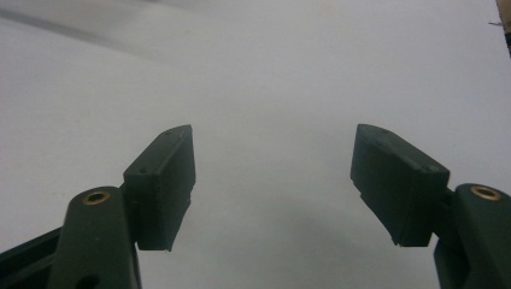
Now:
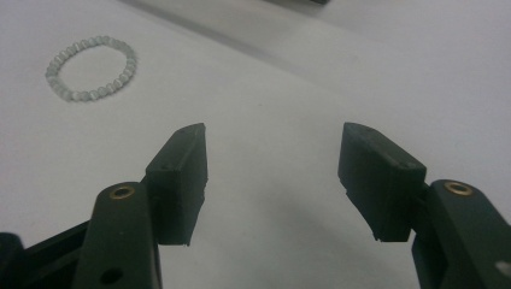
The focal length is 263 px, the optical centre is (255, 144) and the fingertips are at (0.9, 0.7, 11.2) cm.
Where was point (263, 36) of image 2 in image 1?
[101, 22]
